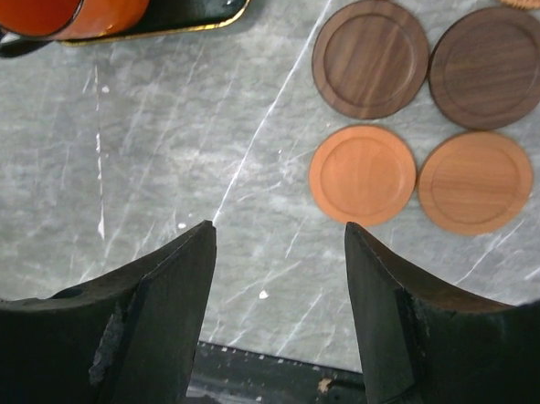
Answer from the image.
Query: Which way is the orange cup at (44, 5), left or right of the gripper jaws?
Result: Left.
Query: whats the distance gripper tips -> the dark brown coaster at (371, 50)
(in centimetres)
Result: 18.8 centimetres.
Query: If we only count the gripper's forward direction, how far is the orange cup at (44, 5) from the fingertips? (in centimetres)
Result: 17.4 centimetres.
